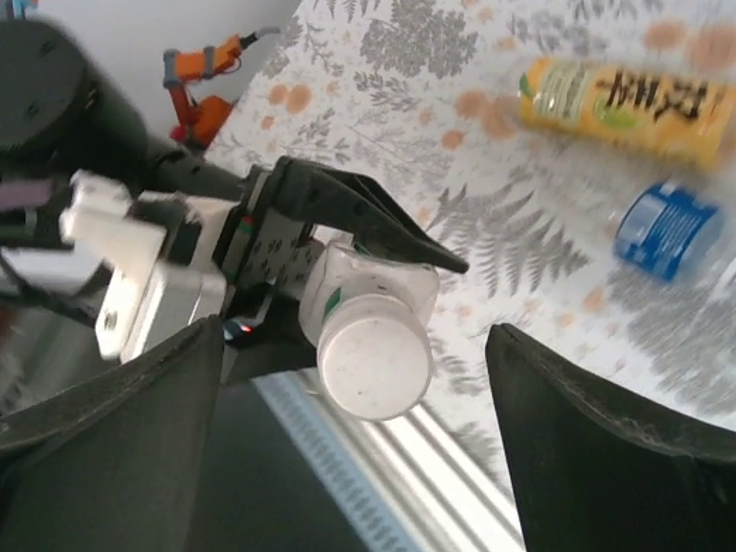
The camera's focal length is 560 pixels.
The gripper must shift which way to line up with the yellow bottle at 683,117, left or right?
I'd say right.
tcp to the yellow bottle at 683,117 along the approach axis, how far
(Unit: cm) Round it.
24 cm along the approach axis.
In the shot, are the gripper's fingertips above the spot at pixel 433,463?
Yes.
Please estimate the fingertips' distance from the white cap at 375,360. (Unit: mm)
That's about 41 mm.
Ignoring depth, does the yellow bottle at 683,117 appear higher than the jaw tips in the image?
Yes.
